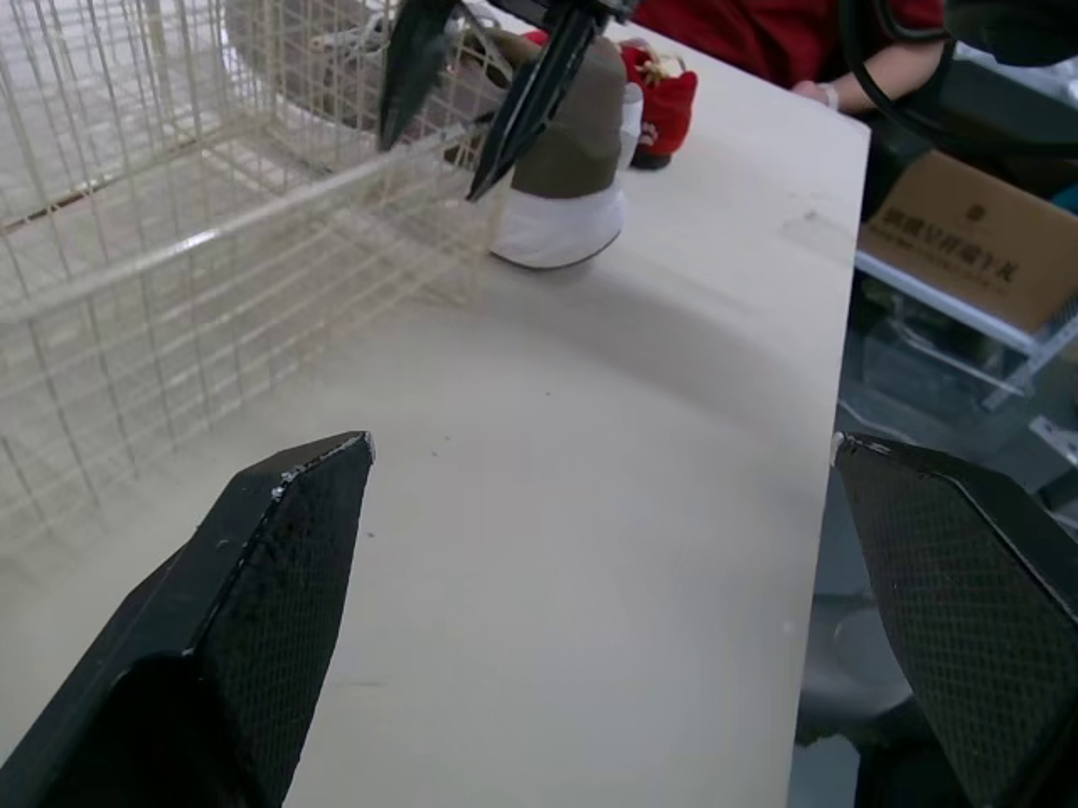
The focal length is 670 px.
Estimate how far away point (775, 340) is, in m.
0.365
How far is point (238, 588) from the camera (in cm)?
6.1
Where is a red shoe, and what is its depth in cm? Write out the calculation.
Position in the image: (667, 91)
Edge pixels: (657, 53), (667, 164)
Size in the image = √((667 - 657)² + (164 - 53)²) = 111 px
True size ≈ 7.2 cm
Distance = focal length × true size / size in the image = 670 × 7.2 / 111 = 43.5 cm
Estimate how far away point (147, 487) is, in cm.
21.1
